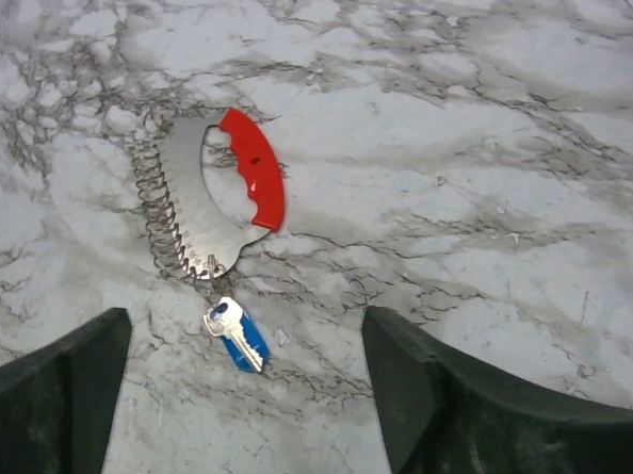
Input: How deep is the keys at (236, 334) relative to the fingertips, in the gripper's pointing direction?
Output: 6 centimetres
Input: Is the keys at (236, 334) on the gripper's right or left side?
Output: left
